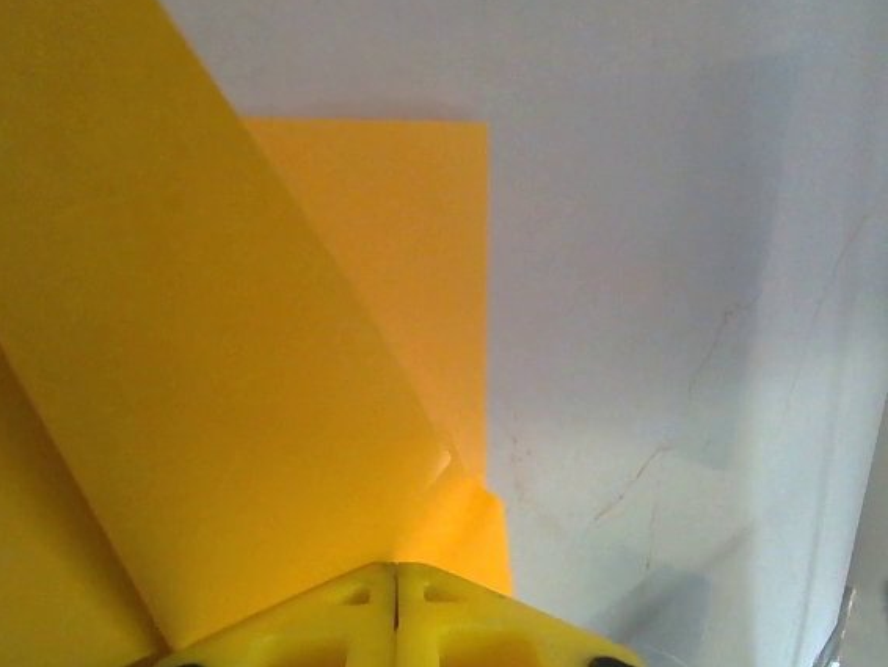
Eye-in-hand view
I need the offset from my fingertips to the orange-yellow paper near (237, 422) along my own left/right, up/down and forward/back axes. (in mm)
18 millimetres to the left, 37 millimetres up, 11 millimetres back.
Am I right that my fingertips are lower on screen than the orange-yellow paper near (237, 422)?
Yes.
